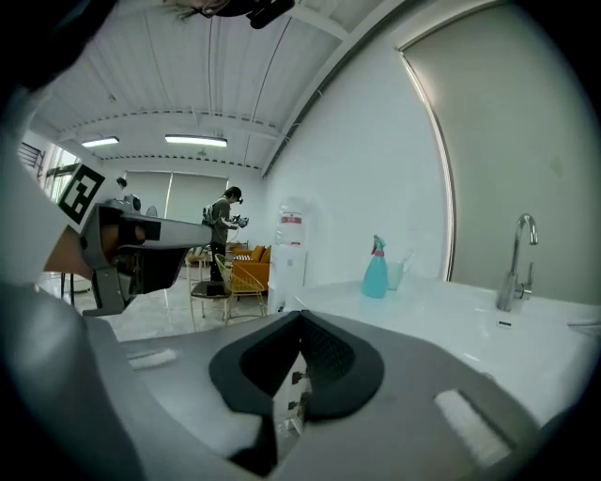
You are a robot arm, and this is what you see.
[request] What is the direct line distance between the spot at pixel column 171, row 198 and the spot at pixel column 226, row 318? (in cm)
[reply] About 416.6 centimetres
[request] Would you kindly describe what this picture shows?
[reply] A wide-angle view from a gripper shows a white counter with a spray bottle and a faucet, while a person stands near some chairs in the background of a bright room.
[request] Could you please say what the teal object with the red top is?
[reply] A spray bottle
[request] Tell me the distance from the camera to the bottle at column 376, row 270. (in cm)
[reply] About 42.3 centimetres
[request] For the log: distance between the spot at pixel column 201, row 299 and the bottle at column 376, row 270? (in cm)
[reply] About 126.7 centimetres
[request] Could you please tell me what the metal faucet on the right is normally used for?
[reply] Dispensing water
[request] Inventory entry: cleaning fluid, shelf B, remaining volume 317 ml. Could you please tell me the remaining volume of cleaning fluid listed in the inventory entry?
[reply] The remaining volume listed is 317 ml.
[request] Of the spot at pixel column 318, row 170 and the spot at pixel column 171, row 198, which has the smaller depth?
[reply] The spot at pixel column 318, row 170
